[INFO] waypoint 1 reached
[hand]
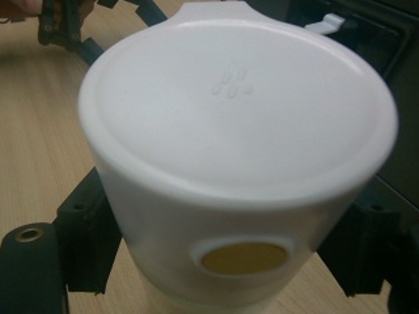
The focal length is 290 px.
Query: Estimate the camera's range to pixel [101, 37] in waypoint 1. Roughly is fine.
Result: 39 cm.
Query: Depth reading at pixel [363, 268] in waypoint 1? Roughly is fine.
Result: 8 cm.
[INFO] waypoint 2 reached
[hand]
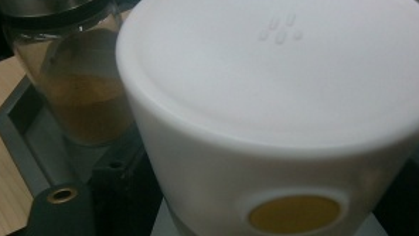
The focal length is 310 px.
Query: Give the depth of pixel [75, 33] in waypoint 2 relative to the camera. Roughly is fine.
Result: 15 cm.
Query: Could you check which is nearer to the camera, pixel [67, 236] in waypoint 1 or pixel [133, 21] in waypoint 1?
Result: Pixel [67, 236] in waypoint 1.
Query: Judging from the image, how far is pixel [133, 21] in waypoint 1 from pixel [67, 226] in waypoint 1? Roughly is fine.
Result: 44 cm.
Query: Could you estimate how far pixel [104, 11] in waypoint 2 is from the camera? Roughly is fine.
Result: 15 cm.
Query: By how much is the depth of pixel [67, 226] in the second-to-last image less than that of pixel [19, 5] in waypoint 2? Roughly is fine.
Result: 7 cm.
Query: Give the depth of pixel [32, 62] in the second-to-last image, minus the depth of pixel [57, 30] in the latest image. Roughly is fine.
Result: 20 cm.
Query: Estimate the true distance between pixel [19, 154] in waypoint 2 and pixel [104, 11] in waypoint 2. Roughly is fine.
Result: 9 cm.
